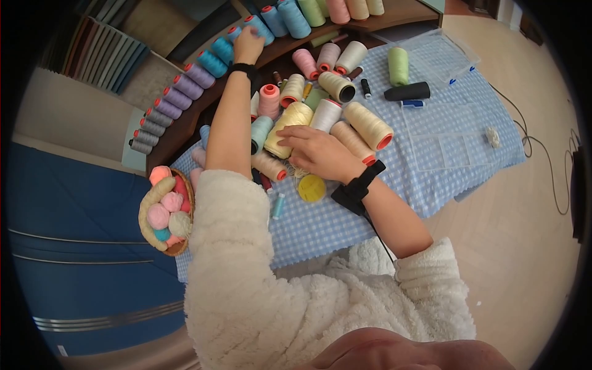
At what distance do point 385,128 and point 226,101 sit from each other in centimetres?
29.1

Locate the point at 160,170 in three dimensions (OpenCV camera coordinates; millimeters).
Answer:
(-424, -75, 474)

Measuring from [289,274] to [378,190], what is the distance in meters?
0.44

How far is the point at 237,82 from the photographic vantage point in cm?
29.4

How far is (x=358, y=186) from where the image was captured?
0.993 ft

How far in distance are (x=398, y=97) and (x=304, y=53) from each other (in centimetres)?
28.3

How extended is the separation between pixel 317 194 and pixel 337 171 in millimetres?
103

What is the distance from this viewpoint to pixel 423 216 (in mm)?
325

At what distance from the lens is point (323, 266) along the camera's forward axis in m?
0.60

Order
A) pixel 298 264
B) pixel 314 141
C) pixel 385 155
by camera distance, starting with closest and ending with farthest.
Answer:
1. pixel 314 141
2. pixel 385 155
3. pixel 298 264

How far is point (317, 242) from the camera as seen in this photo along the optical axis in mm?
398

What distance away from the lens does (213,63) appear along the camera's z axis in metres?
0.41

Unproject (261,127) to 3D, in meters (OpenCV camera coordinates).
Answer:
(-0.080, -0.153, 0.407)

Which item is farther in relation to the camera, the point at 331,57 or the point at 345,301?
the point at 331,57

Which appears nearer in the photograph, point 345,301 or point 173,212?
point 345,301

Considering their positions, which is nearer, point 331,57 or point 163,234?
point 331,57

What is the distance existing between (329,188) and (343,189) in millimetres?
65

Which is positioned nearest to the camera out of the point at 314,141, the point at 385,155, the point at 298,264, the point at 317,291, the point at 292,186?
the point at 317,291

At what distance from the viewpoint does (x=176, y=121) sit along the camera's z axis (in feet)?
1.74

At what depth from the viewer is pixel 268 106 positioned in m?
0.42

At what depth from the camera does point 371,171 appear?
0.31 metres

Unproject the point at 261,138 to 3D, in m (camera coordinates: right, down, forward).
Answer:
(-0.077, -0.121, 0.393)

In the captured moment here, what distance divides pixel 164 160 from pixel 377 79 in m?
0.71
